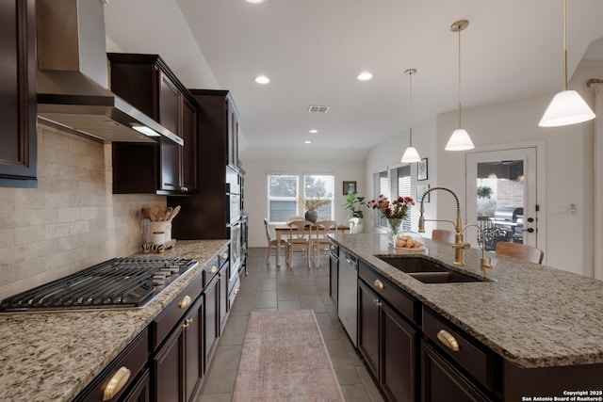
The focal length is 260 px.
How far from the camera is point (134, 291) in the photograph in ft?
3.77

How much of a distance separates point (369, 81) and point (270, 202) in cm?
495

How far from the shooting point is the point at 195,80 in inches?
113

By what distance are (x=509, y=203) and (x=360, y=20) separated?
3518 mm

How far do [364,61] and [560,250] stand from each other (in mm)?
3582

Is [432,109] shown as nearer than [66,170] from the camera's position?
No

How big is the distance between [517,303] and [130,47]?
2.90 meters

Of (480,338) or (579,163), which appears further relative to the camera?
(579,163)

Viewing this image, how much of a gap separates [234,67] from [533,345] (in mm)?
3018

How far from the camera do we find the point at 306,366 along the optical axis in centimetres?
208

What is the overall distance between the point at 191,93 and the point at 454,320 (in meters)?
2.93

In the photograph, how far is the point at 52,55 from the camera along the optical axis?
109 cm

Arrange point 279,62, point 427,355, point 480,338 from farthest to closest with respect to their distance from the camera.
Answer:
point 279,62
point 427,355
point 480,338

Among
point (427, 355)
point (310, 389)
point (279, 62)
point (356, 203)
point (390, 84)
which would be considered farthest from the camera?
point (356, 203)

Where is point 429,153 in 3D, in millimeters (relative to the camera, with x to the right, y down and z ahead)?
(2204, -813, 4504)

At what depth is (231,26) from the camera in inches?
81.4

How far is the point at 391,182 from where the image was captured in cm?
609

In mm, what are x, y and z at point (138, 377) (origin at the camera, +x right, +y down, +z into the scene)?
(-603, 653, 967)

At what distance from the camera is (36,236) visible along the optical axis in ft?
4.21

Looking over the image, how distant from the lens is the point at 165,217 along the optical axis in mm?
2309

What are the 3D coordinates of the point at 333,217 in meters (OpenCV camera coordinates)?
(0.93, 0.47, 7.70)

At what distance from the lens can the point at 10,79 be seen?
77 centimetres
